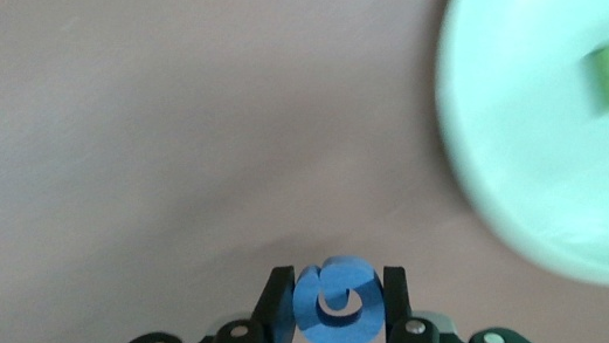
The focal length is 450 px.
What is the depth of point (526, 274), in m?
0.226
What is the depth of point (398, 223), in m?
0.216
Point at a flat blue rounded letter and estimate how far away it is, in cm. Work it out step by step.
Position in the image: (337, 303)
Edge pixels: (294, 313), (382, 296)
Size in the image = sqrt((382 - 294)^2 + (313 - 296)^2) = 90 px
True size ≈ 2.8 cm
Depth = focal length * true size / size in the image = 450 * 2.8 / 90 = 14.0 cm
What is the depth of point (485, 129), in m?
0.200
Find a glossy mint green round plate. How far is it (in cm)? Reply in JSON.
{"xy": [541, 77], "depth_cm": 20.4}
